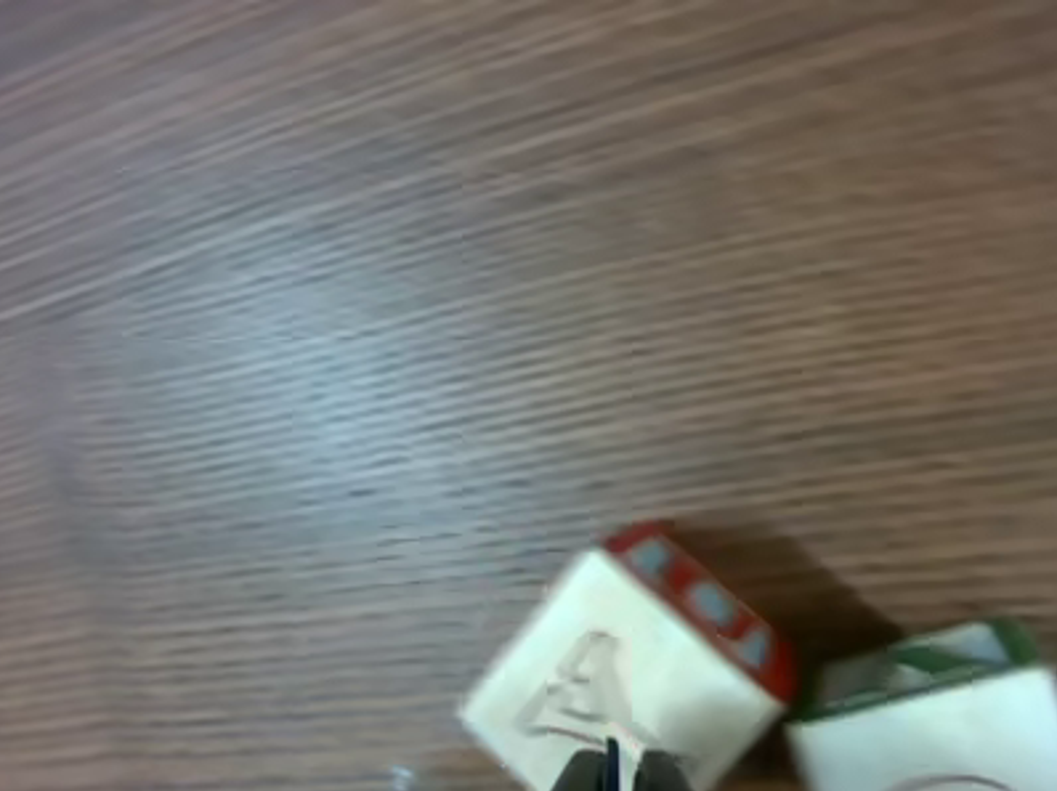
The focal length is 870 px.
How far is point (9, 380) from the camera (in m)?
0.17
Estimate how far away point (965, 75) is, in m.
0.12
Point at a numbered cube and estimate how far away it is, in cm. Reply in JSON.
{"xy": [641, 662], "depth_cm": 10.4}
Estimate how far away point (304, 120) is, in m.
0.15
